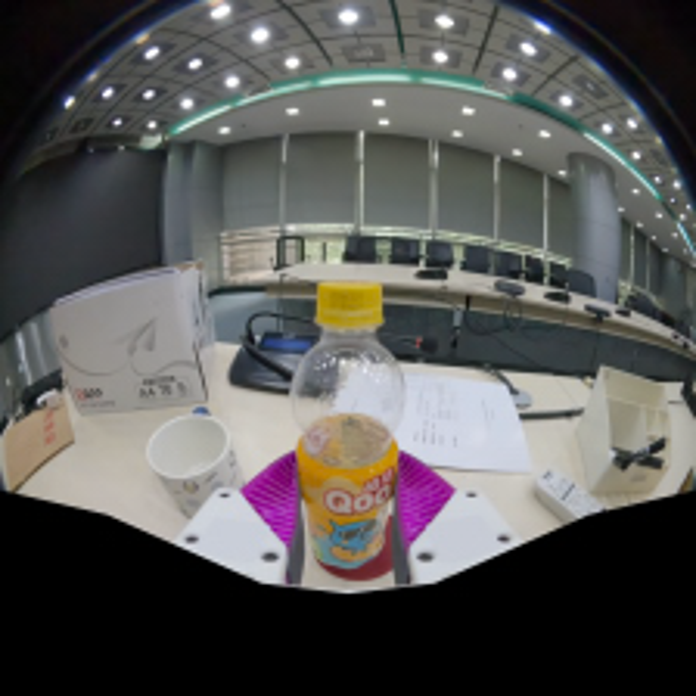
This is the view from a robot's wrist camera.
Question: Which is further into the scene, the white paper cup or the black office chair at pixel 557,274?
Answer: The black office chair

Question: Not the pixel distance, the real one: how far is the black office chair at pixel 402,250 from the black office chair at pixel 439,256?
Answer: 0.732 meters

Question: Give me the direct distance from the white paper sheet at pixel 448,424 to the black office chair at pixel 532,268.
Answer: 5.819 meters

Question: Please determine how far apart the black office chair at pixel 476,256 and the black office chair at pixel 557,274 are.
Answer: 2.504 meters

